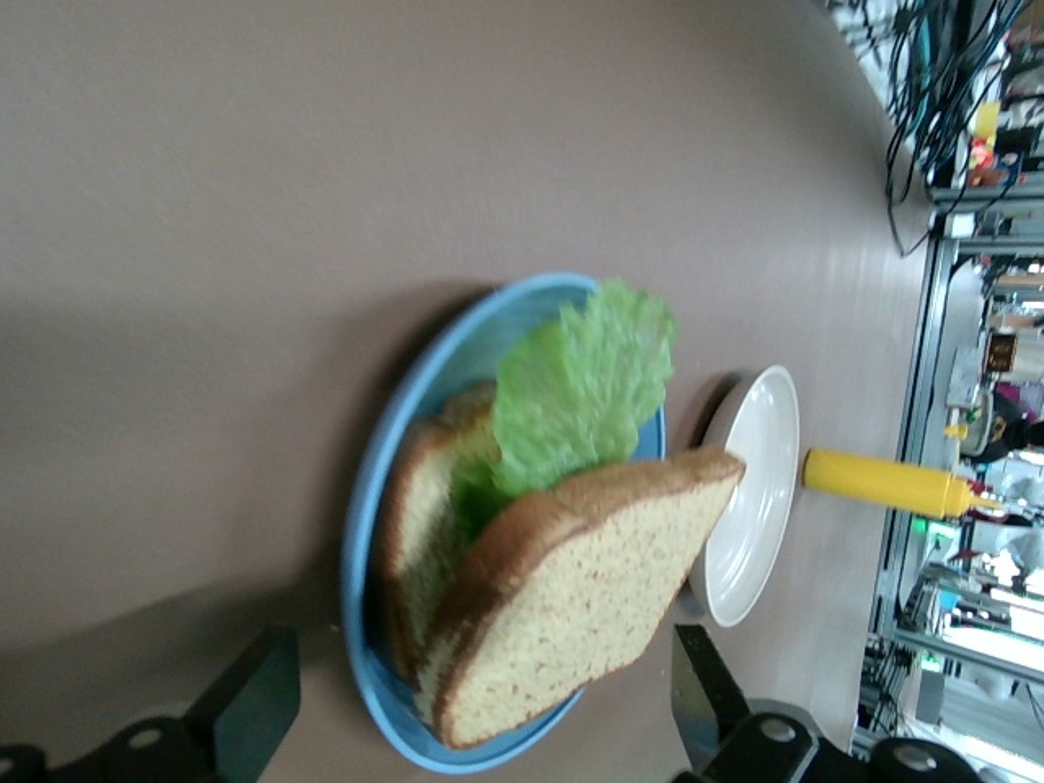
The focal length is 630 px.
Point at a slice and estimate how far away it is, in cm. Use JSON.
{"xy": [560, 596], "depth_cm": 20.2}
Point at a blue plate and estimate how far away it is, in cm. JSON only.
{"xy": [465, 354], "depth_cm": 22.0}
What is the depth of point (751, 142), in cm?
44.4
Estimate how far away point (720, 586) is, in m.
0.495
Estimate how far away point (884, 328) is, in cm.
100.0
